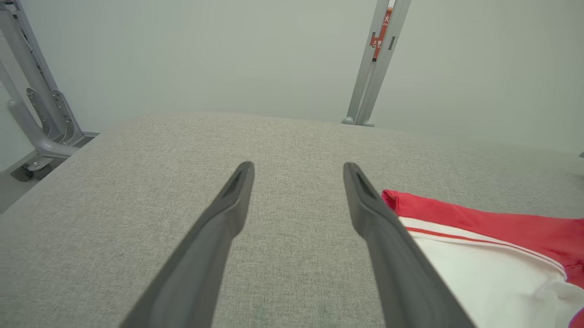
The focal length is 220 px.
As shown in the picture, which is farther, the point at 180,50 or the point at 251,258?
the point at 180,50

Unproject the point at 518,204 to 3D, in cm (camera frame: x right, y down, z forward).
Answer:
(31.2, 6.6, 29.0)

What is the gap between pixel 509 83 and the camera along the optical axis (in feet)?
2.160

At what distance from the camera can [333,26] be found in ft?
1.941

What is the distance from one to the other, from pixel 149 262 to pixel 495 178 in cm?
46.9

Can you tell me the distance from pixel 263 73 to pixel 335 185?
1.656 ft

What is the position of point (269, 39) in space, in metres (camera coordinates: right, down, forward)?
(-0.061, -0.327, 0.614)

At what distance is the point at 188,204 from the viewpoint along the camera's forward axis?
0.242 meters

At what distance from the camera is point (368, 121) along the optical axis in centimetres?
75.2

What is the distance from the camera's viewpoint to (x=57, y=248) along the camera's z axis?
0.640ft

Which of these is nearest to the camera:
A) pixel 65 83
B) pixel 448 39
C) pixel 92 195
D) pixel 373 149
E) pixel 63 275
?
pixel 63 275

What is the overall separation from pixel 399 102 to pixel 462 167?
0.413 metres

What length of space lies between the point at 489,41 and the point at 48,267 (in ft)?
3.166

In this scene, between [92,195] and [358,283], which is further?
[92,195]

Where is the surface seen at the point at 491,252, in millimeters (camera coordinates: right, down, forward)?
(198, 95, 211)

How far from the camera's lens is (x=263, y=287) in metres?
0.185

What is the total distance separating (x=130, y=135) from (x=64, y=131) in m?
0.724

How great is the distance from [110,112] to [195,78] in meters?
0.355

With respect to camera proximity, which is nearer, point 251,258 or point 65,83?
point 251,258

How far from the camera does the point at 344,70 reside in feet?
2.170

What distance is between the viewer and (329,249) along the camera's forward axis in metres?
0.216

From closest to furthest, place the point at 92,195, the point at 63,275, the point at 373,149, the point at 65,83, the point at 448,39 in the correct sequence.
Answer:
the point at 63,275
the point at 92,195
the point at 373,149
the point at 448,39
the point at 65,83

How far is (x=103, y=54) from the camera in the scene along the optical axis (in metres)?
0.640
